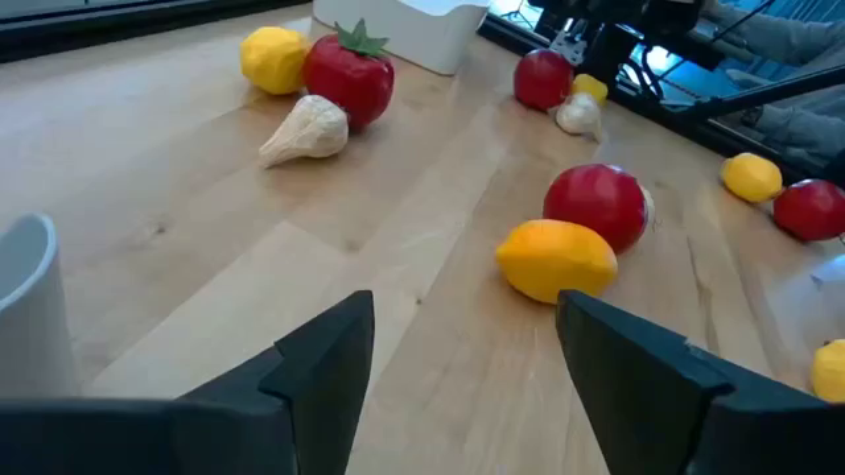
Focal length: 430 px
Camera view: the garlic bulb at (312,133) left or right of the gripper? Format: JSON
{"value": "left"}
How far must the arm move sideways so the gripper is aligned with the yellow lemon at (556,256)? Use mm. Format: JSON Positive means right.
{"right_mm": 63}
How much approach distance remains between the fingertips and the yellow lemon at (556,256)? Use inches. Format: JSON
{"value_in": 5}
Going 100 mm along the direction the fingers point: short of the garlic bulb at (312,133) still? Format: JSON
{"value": true}
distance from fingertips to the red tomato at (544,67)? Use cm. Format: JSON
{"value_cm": 45}
